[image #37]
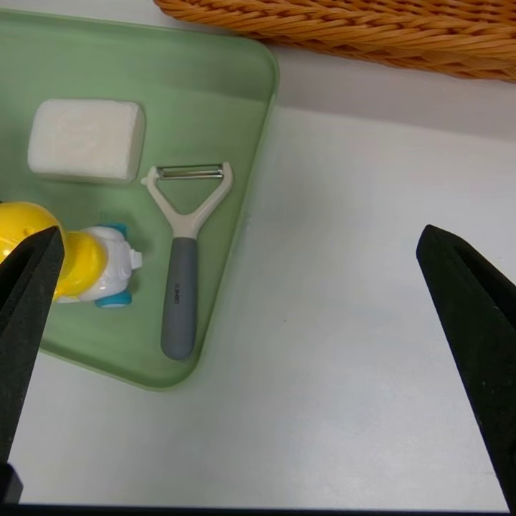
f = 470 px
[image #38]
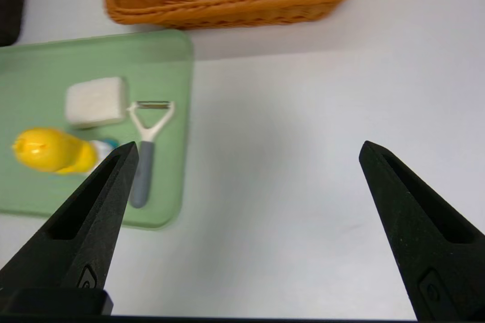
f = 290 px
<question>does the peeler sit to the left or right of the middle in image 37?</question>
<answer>left</answer>
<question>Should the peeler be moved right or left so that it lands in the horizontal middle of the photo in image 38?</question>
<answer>right</answer>
